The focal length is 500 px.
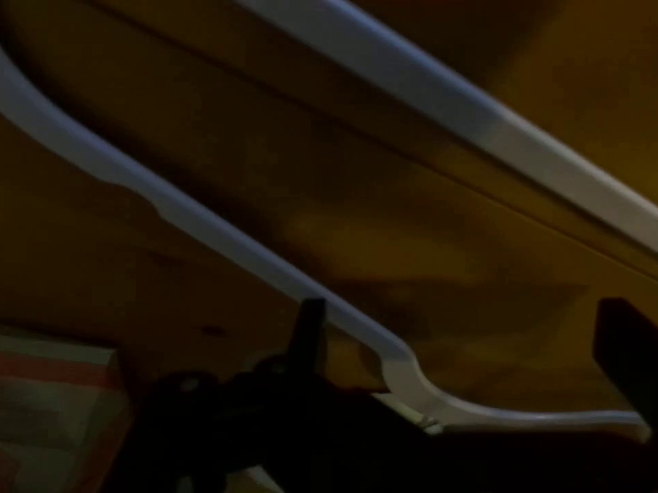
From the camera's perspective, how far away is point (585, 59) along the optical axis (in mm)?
99

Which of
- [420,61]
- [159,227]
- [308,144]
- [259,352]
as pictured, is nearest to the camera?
[420,61]

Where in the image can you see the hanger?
(236, 242)

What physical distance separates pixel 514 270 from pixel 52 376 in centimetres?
18.4

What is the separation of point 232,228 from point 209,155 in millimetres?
26

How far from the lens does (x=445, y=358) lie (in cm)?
21.3

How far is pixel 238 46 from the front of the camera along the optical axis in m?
0.107

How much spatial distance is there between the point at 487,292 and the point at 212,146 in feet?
0.335

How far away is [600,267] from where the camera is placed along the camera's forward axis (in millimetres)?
153

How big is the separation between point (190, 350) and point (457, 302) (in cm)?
12.4

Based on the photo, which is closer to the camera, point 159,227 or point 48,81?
point 48,81

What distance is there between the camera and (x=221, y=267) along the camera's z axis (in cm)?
17.7

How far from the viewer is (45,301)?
0.206 metres

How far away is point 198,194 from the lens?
145 millimetres

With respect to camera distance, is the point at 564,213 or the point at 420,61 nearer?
the point at 420,61

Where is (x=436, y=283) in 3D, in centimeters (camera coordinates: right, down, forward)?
(3.7, 1.3, 16.9)

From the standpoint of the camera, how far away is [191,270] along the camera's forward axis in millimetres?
180

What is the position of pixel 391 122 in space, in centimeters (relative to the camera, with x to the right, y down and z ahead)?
(1.5, -2.9, 11.8)
